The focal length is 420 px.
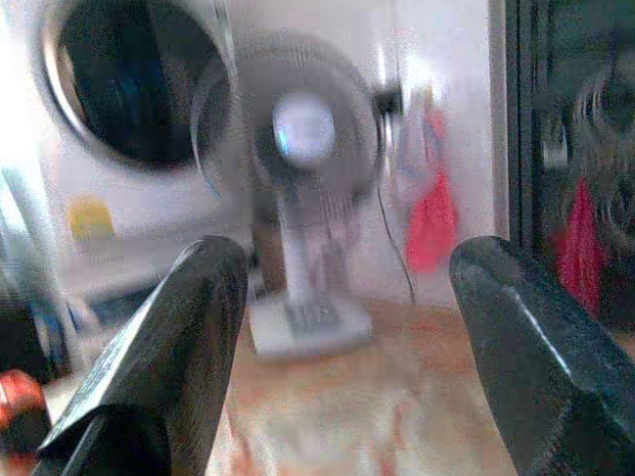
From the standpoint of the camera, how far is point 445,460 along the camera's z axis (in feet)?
1.52

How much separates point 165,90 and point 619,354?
3.626ft

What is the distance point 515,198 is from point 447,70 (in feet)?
1.10

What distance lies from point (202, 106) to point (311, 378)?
1.575 feet

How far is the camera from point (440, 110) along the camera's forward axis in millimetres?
946

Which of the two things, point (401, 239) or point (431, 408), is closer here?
point (431, 408)

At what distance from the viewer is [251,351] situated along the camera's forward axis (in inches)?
31.75

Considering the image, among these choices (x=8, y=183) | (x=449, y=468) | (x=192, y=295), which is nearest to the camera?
(x=192, y=295)

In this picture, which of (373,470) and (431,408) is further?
(431,408)

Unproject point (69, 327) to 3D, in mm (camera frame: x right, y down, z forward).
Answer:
(-549, 198, 914)

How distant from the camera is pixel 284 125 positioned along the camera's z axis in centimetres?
71.7

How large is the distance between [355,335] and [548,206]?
535mm

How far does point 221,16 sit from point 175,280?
1.21 meters

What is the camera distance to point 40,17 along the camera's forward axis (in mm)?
843

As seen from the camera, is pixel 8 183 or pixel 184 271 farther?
pixel 8 183

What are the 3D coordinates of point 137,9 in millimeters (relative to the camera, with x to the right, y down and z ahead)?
(-415, -527, 953)

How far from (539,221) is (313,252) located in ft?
1.84

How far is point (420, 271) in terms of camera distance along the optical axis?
0.99 m

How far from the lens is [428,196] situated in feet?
3.19

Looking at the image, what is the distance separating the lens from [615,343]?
2.40 inches

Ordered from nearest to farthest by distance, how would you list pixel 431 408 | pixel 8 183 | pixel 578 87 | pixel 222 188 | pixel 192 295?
pixel 192 295, pixel 431 408, pixel 222 188, pixel 578 87, pixel 8 183

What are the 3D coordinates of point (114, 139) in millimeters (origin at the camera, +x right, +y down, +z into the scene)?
(-464, -225, 946)

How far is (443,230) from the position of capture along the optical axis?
3.146 ft
